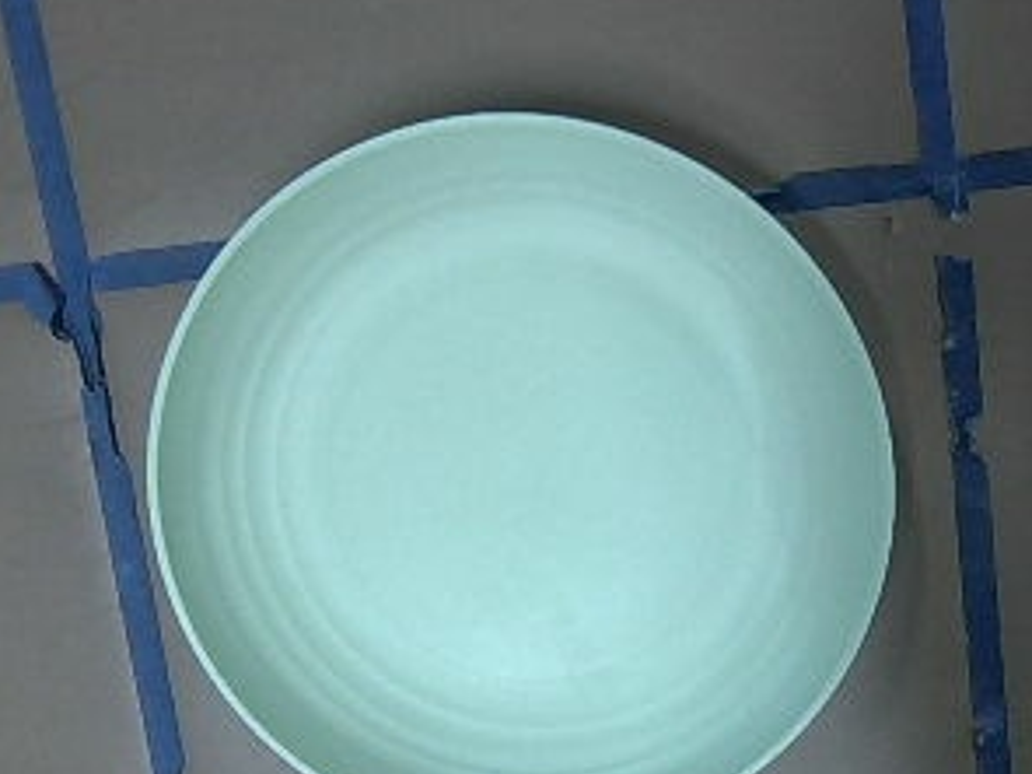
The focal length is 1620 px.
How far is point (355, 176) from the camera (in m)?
0.42
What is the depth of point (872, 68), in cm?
43.8
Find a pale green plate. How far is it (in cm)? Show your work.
Position in the image: (526, 467)
Edges: (152, 481), (893, 481)
Span in pixels = 893 - 152 = 741 px
Physical span ≈ 20.0 cm
Depth = focal length · physical span / span in pixels = 1620 · 20.0 / 741 = 43.7 cm
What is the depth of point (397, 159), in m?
0.42
